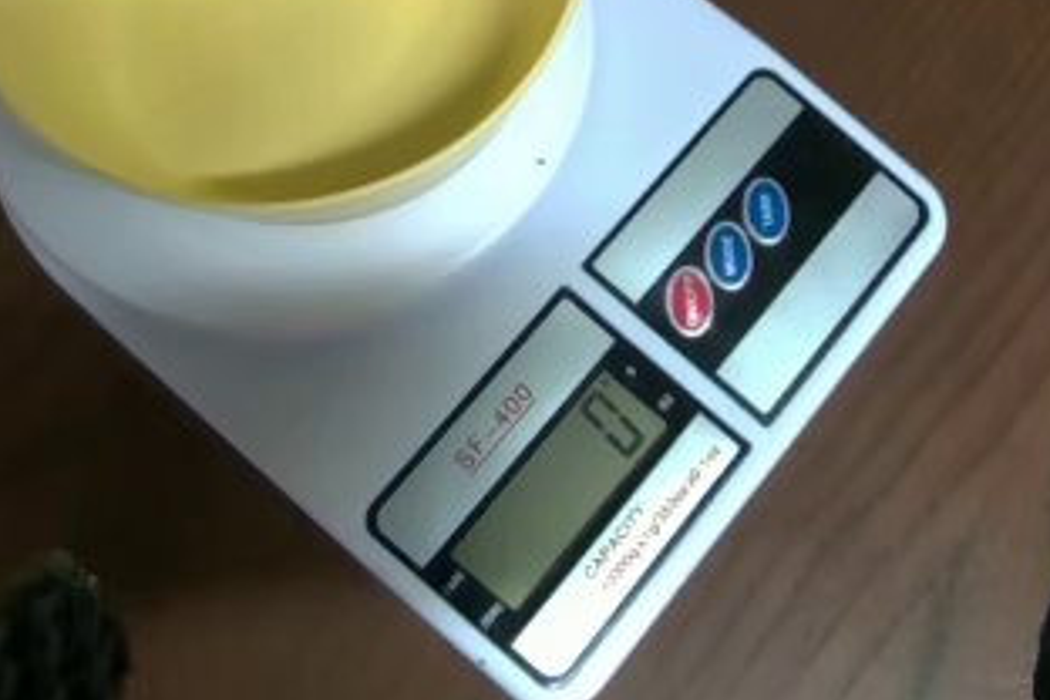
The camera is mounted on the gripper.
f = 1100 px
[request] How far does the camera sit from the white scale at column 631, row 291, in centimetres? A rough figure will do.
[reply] 25
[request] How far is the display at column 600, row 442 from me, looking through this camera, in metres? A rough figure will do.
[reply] 0.24
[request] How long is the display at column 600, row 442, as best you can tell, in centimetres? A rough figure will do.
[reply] 5
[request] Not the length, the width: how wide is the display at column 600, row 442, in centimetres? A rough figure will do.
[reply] 2
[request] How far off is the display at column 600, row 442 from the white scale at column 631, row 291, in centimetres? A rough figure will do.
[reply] 3
